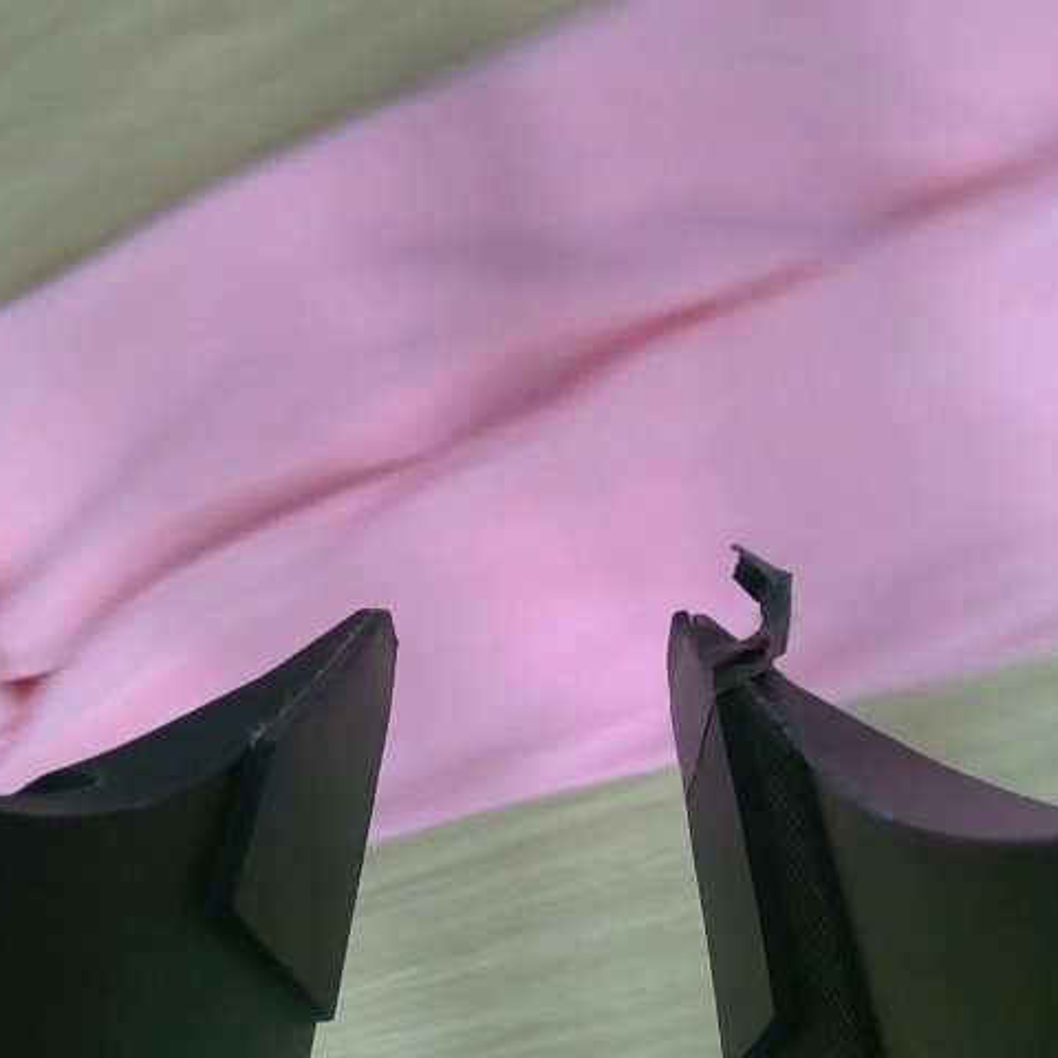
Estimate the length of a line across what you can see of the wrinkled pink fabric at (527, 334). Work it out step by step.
Physical size: about 20.5 cm
Edges: (457, 80), (648, 766)
Size in the image = sqrt((648 - 457)^2 + (766 - 80)^2) = 712 px
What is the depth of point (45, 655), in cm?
28.3
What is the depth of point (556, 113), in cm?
21.0
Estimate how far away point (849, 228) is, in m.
0.213
